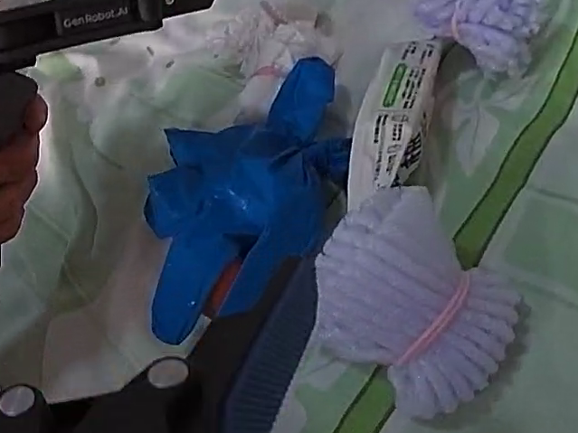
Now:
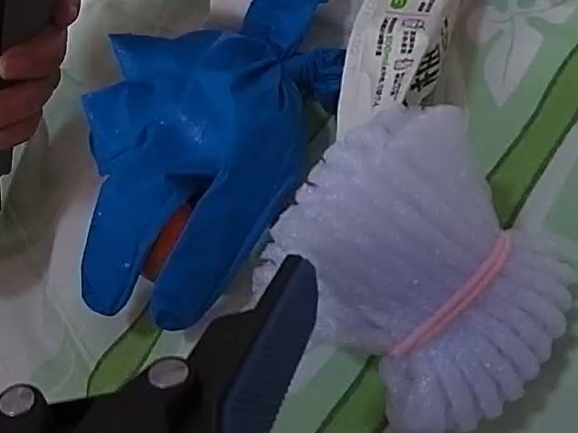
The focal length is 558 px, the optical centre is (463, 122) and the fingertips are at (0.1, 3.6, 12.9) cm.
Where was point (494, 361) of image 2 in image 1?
[464, 365]
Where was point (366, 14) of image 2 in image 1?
[365, 112]
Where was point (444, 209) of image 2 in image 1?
[421, 261]
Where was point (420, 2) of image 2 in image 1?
[404, 101]
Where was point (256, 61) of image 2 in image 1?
[284, 150]
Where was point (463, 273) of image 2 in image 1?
[437, 308]
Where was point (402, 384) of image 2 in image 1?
[403, 384]
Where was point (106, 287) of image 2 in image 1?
[174, 322]
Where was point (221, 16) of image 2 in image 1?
[249, 114]
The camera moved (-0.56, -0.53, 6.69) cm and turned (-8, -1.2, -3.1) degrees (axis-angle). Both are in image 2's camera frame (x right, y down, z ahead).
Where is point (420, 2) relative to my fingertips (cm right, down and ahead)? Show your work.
Same point in image 1: (404, 101)
Lens distortion: too large to triangulate
Estimated depth ≈ 19.5 cm
Right of the camera = (x - centre x) × depth / focal length = (420 - 463) × 19.5 / 558 = -1.5 cm
Down from the camera = (y - centre y) × depth / focal length = (2 - 122) × 19.5 / 558 = -4.2 cm
Offset = (right, down, depth) - fingertips = (-1.5, -4.2, 19.5) - (0.1, 3.6, 12.9) = (-1.6, -7.8, 6.6) cm
Would the fingertips close on that exact spot? no
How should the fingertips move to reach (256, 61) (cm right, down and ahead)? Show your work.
Same point in image 1: (284, 150)
Lens distortion: small
With the camera's turn undone = (284, 150) rotated by (8, 1.2, 3.1) degrees = (297, 63)
Parallax in x = 297 - 256 = 41 px
Pixels from centre = 297 - 463 = -166 px
Depth = (focal length × move right - pixels from centre × move ahead) / parallax = (558 × (-0.56) - (-166) × 6.69) / 41 = (-312.48 - (-1110.54)) / 41 = 798.06 / 41 = 19.5 cm
Right of the camera ≈ -7.7 cm
Down from the camera ≈ -2.3 cm
Offset = (right, down, depth) - fingertips = (-7.7, -2.3, 19.5) - (0.1, 3.6, 12.9) = (-7.8, -5.9, 6.6) cm
Would the fingertips close on that exact spot? no
